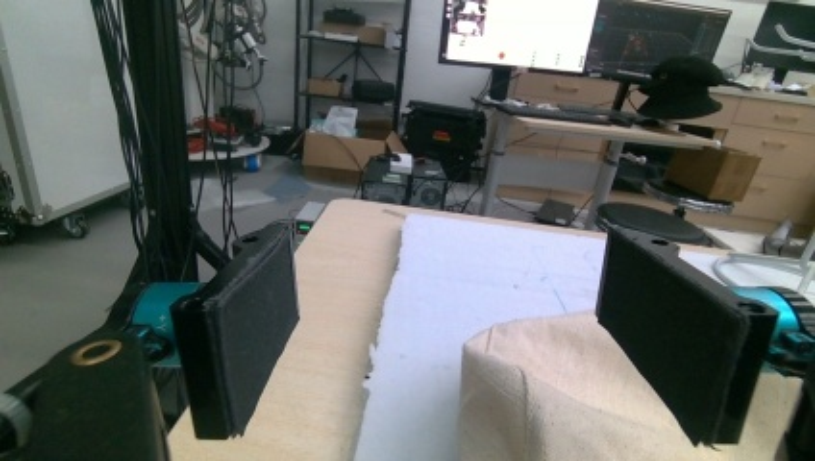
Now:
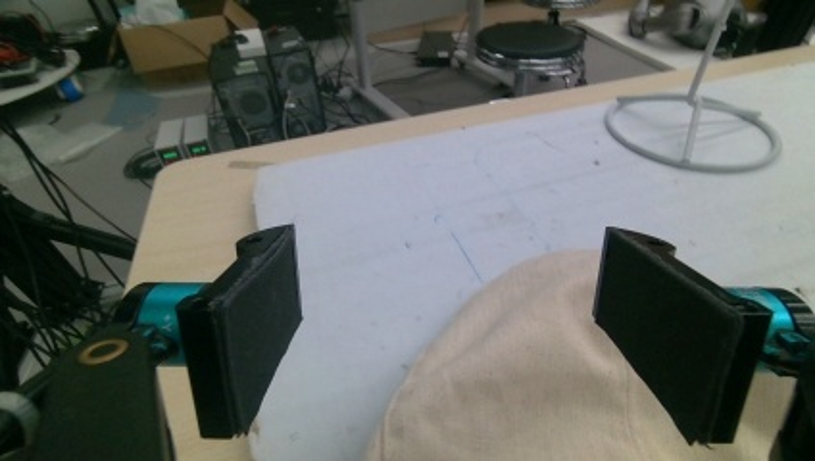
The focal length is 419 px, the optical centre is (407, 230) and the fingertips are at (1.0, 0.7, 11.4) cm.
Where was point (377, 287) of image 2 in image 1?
[486, 301]
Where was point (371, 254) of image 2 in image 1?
[485, 282]
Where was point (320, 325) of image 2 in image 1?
[436, 307]
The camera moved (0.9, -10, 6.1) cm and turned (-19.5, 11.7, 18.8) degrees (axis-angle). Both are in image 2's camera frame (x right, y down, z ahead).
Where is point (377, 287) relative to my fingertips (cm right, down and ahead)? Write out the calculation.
Same point in image 1: (486, 301)
Lens distortion: small
With the camera's turn undone = (486, 301) rotated by (19.5, -11.7, -18.8) degrees = (396, 144)
Parallax in y = 144 - 287 = -143 px
Pixels from centre = 144 - 230 = -86 px
Depth = (focal length * move down - pixels from centre * move ahead) / parallax = (419 * (-10) - (-86) * 6.1) / (-143) = (-4190 - (-524.6)) / (-143) = -3665.4 / (-143) = 25.6 cm
Right of the camera = (x - centre x) * depth / focal length = (377 - 407) * 25.6 / 419 = -1.8 cm
Down from the camera = (y - centre y) * depth / focal length = (287 - 230) * 25.6 / 419 = 3.5 cm
From the fingertips = (right, down, depth) - fingertips = (-1.8, 3.5, 25.6) - (1.0, 0.7, 11.4) = (-2.8, 2.8, 14.2) cm
Between the fingers? no
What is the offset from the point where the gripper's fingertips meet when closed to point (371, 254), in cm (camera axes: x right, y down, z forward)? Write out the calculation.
Same point in image 1: (485, 282)
Lens distortion: small
With the camera's turn undone = (485, 282) rotated by (19.5, -11.7, -18.8) degrees = (389, 126)
Parallax in y = 126 - 254 = -128 px
Pixels from centre = 126 - 230 = -104 px
Depth = (focal length * move down - pixels from centre * move ahead) / parallax = (419 * (-10) - (-104) * 6.1) / (-128) = (-4190 - (-634.4)) / (-128) = -3555.6 / (-128) = 27.8 cm
Right of the camera = (x - centre x) * depth / focal length = (371 - 407) * 27.8 / 419 = -2.4 cm
Down from the camera = (y - centre y) * depth / focal length = (254 - 230) * 27.8 / 419 = 1.6 cm
From the fingertips = (right, down, depth) - fingertips = (-2.4, 1.6, 27.8) - (1.0, 0.7, 11.4) = (-3.4, 0.9, 16.4) cm
Between the fingers? no
